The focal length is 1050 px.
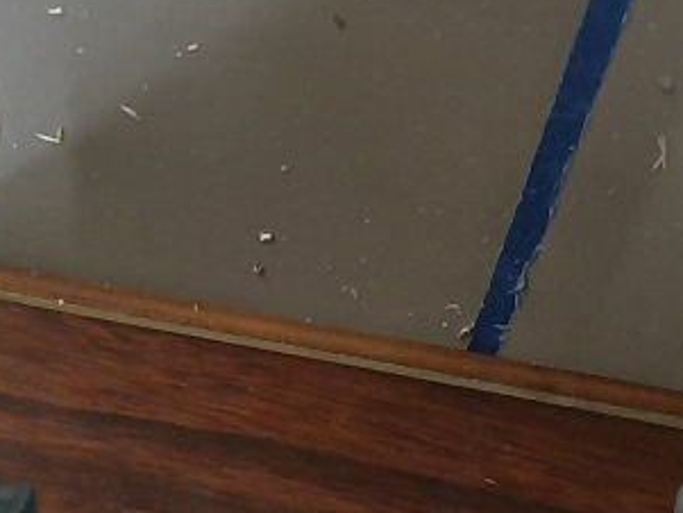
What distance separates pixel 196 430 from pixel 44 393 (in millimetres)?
42

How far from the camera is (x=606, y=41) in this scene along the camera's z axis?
0.26 m

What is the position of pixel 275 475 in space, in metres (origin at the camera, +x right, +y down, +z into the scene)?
(-0.017, 0.057, 0.273)

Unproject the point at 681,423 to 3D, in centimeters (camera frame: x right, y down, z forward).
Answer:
(9.9, 4.9, 31.6)

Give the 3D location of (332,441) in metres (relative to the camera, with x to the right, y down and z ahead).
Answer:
(-0.003, 0.050, 0.286)

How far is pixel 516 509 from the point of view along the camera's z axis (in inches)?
11.00

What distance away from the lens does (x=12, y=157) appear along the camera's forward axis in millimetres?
293

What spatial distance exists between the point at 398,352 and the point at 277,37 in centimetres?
10.4

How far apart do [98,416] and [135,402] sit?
11 millimetres

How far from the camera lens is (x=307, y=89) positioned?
0.905 feet

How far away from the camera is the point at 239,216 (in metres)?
0.30

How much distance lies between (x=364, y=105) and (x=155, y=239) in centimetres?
7.7

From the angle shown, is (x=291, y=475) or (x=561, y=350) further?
(x=561, y=350)

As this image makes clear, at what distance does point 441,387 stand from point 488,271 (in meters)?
0.04

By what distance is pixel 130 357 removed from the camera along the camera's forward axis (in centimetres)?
29.6

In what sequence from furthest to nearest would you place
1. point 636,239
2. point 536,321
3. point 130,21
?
point 536,321 > point 636,239 > point 130,21

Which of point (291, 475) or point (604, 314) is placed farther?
point (604, 314)

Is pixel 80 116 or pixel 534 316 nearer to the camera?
pixel 80 116

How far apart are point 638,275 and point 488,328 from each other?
0.04 m

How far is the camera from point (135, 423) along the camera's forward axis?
27.7 cm

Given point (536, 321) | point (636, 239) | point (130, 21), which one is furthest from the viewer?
point (536, 321)

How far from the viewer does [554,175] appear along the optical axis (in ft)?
0.93

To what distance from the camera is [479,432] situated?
0.983 ft
